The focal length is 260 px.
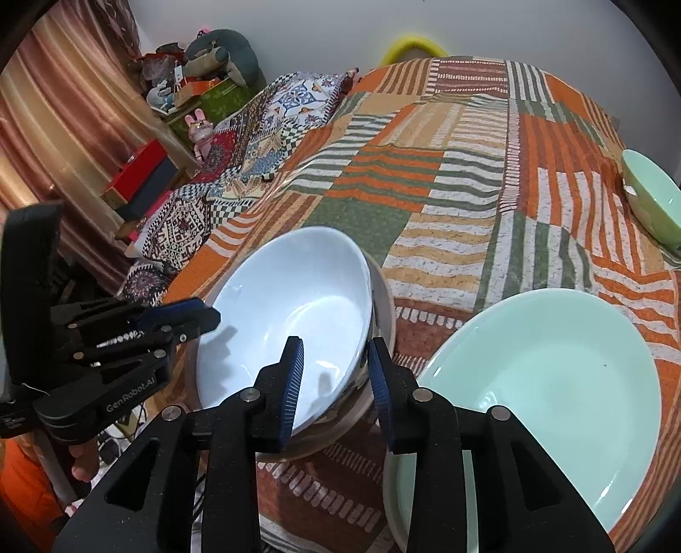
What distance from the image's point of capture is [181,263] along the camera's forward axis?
587 millimetres

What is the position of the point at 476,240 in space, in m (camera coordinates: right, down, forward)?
(0.115, -0.034, 0.188)

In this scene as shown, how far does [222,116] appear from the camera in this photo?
3.720ft

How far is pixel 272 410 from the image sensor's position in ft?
0.24

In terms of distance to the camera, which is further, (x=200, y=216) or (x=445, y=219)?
(x=200, y=216)

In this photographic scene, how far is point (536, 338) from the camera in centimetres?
12.1

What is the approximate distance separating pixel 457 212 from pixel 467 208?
0.01 m

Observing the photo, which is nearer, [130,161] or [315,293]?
[315,293]

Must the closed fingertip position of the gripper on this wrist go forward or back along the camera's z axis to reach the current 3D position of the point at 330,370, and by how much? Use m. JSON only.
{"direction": "forward", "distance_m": 0.027}

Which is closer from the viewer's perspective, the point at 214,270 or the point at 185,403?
the point at 185,403

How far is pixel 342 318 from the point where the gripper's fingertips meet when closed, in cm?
4.4

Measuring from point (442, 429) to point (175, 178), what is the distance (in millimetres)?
1111

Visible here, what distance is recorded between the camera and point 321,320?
18.0cm

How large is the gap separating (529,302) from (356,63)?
1.53 meters

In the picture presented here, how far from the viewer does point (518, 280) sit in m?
0.15

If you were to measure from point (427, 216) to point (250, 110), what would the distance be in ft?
2.46

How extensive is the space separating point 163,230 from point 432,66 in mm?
842

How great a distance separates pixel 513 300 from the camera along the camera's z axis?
12.9 centimetres

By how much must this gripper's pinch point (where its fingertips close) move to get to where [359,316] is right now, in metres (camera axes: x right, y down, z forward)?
(0.015, -0.016, 0.036)

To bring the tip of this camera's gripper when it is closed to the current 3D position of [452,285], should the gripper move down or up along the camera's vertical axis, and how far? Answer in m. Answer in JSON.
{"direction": "up", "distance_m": 0.035}

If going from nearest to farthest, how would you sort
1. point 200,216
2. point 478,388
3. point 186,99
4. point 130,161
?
point 478,388
point 200,216
point 130,161
point 186,99

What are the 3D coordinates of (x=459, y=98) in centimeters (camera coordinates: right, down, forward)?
(24.8, -36.4, 38.2)

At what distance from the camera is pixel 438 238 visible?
20.7cm

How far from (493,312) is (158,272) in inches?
27.63

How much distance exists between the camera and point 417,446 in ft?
0.21

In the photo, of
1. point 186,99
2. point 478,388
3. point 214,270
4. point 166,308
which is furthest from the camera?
point 186,99

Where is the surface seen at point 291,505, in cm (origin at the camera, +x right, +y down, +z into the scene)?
(-2.7, 14.2, 12.1)
